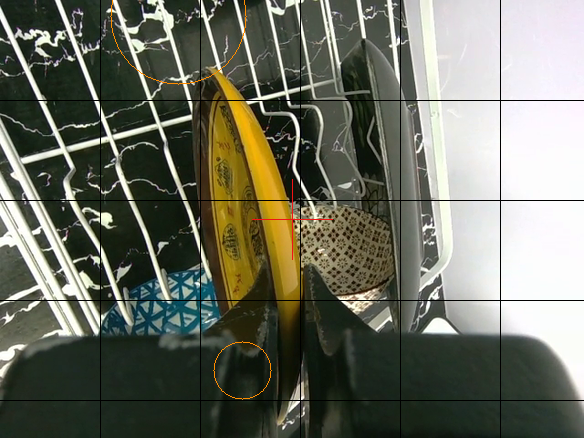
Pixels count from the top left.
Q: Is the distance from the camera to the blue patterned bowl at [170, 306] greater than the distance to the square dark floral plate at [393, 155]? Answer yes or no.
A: yes
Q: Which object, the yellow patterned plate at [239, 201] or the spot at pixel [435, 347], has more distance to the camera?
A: yellow patterned plate at [239, 201]
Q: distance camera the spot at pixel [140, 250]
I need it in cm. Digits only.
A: 27
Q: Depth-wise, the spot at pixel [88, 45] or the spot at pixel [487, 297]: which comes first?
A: spot at pixel [88, 45]
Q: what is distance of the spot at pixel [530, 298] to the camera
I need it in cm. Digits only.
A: 49
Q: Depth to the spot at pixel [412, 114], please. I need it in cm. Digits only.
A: 48
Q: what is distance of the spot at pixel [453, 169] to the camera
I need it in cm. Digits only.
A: 50
